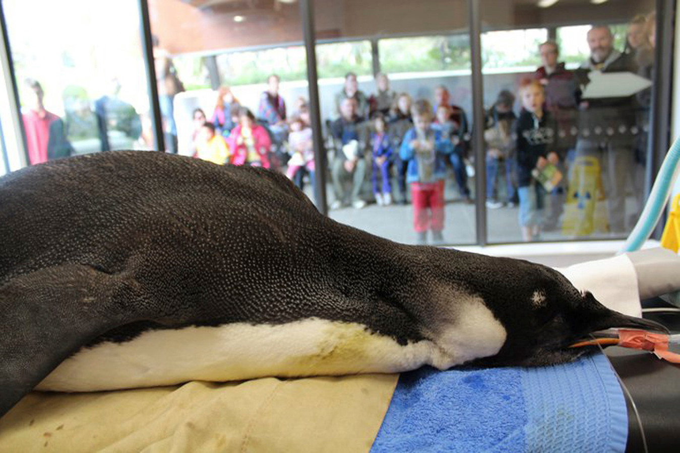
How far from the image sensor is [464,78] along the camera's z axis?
349 centimetres

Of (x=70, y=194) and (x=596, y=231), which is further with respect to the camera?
(x=596, y=231)

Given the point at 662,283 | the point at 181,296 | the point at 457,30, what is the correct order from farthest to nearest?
the point at 457,30 > the point at 662,283 > the point at 181,296

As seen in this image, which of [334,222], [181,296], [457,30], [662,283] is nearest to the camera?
[181,296]

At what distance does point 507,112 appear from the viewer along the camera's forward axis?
3492 millimetres

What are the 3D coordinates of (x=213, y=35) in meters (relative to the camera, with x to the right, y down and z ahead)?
(-0.80, -1.21, 3.73)

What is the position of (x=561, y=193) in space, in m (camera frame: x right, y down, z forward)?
(1.35, -0.20, 3.59)

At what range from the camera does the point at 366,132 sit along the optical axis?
3.69 metres

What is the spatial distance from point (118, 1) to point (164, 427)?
3.61 metres

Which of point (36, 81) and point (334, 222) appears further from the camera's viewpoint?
point (36, 81)

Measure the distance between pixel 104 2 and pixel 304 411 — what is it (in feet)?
12.1

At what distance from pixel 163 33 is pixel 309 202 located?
10.7 feet

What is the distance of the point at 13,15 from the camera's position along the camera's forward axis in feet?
12.2

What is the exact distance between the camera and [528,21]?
11.1 feet

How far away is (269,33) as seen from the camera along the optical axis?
3633 mm

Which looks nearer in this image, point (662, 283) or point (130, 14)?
point (662, 283)

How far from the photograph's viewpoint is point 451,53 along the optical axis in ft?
11.4

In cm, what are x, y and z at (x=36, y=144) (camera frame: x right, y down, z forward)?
(-198, -53, 384)

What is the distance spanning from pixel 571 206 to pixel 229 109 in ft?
7.27

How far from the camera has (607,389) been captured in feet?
2.22

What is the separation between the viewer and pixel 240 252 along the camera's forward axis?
2.21 ft

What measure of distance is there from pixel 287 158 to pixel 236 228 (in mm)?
3091

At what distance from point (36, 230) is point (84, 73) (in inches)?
141
